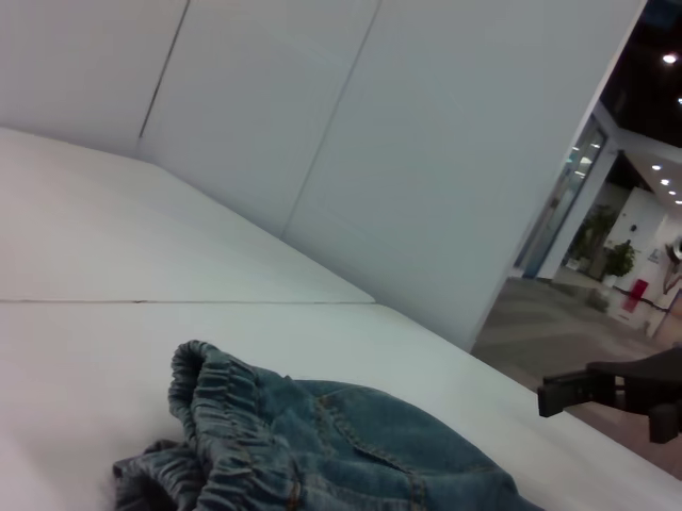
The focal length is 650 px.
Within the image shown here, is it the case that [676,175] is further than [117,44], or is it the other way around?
[676,175]

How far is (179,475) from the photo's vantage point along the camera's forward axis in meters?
0.299

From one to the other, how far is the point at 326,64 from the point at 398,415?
2.379 feet

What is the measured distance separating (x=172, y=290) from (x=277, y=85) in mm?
563

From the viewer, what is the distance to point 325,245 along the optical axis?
105.8 centimetres

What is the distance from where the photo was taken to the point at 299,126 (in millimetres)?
1087

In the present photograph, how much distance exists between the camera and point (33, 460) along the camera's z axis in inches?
13.22

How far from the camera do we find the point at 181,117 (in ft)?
4.004

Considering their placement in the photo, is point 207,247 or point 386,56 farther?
point 386,56

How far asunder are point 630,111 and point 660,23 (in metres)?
0.909

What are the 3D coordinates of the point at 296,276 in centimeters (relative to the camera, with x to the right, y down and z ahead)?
(-5.2, 2.5, 91.2)

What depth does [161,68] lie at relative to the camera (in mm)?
1209

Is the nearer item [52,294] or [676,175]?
[52,294]

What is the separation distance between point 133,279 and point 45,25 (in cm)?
58.5

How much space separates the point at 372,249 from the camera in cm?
101.5

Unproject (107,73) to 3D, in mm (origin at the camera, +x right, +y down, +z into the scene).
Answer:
(-392, -320, 1132)

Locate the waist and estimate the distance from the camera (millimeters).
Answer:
[218, 409], 343 millimeters

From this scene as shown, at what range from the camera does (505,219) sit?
2.994 ft
